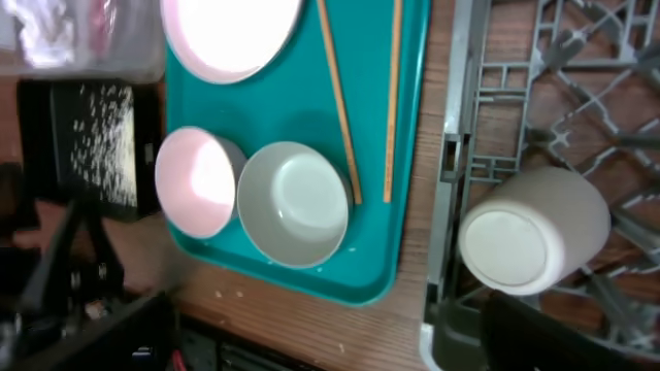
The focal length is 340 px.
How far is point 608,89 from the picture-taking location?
0.770 ft

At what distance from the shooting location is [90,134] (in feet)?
1.653

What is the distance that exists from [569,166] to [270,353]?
1.217 feet

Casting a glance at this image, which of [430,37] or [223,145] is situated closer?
[430,37]

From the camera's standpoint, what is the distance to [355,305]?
333 millimetres

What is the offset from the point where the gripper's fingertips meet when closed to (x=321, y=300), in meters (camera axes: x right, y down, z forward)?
(-0.006, 0.095, 0.277)

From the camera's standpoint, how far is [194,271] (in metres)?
0.454

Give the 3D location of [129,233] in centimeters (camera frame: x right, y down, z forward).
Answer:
(-29.9, 7.5, 50.3)

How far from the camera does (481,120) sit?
274 millimetres

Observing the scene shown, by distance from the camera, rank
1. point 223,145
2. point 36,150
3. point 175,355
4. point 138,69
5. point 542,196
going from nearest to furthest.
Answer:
point 542,196, point 223,145, point 138,69, point 175,355, point 36,150

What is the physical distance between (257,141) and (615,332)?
35.4 centimetres

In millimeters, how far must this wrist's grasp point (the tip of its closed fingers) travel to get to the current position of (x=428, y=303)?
146

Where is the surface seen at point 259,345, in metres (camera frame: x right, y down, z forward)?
(-0.085, 0.204, 0.419)

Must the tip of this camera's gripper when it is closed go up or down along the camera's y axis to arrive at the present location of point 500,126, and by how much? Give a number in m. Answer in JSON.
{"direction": "up", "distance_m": 0.082}

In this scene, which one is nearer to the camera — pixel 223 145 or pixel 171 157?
pixel 223 145

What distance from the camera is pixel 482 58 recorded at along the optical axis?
0.258 meters

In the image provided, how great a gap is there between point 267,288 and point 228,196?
0.120 meters

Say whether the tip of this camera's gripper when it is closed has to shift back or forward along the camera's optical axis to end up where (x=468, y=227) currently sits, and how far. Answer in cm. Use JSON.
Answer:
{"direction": "forward", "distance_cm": 10.1}

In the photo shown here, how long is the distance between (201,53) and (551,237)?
0.380 metres

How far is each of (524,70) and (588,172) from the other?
9.0cm

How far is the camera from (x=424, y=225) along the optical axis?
12.20 inches

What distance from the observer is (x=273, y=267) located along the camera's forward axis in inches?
15.32

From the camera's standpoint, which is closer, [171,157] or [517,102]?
[517,102]

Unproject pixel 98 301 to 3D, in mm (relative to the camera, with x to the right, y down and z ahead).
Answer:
(-190, 98, 276)

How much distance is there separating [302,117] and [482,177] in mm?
180

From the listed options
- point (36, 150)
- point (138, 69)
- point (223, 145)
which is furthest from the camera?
point (36, 150)

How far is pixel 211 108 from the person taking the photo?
39.6 cm
